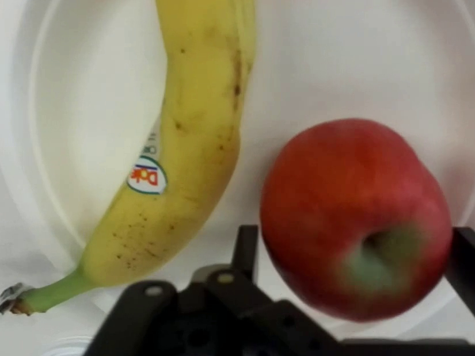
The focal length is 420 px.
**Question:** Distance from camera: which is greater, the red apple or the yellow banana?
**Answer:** yellow banana

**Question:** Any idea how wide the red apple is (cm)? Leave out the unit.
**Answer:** 6.2

